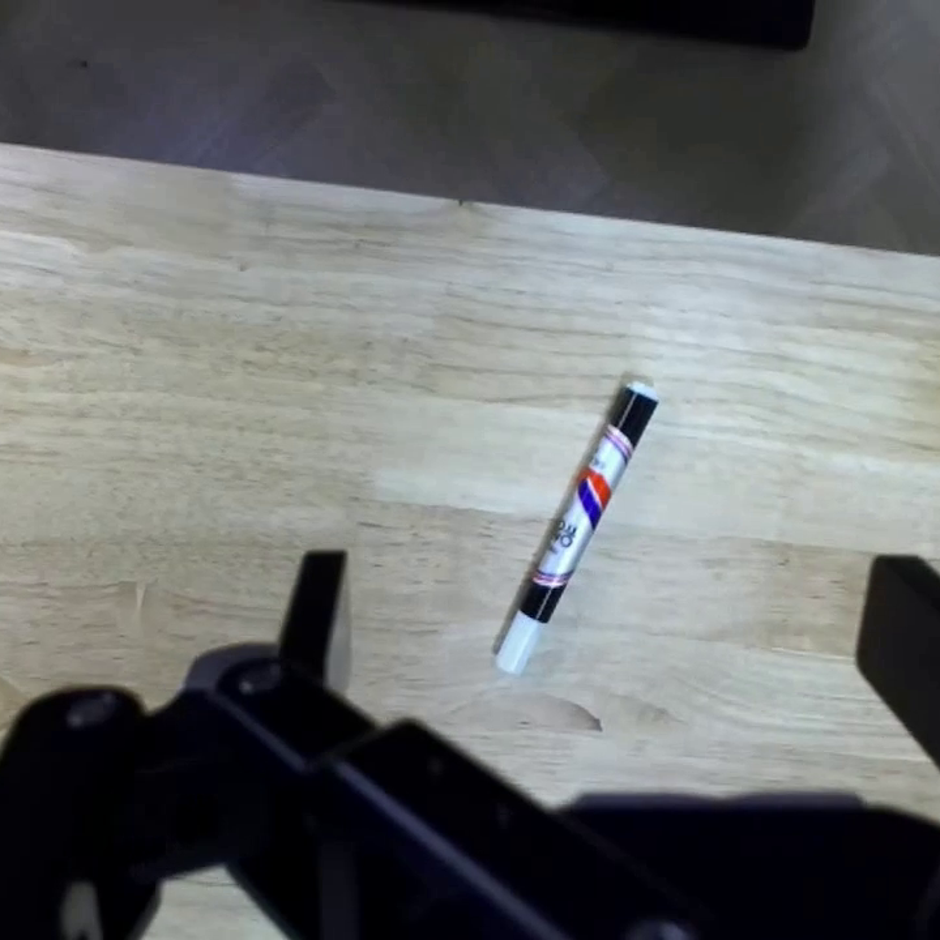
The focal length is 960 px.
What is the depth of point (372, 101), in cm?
107.7
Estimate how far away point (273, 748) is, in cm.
10.3
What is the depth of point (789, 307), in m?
0.432
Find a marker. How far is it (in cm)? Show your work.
Position in the image: (580, 522)
Endpoints: (502, 670), (645, 384)
Size in pixels = √((645 − 502)² + (670 − 384)²) = 320 px
Actual size ≈ 14.5 cm
Distance = focal length × actual size / size in pixels = 960 × 14.5 / 320 = 43.5 cm
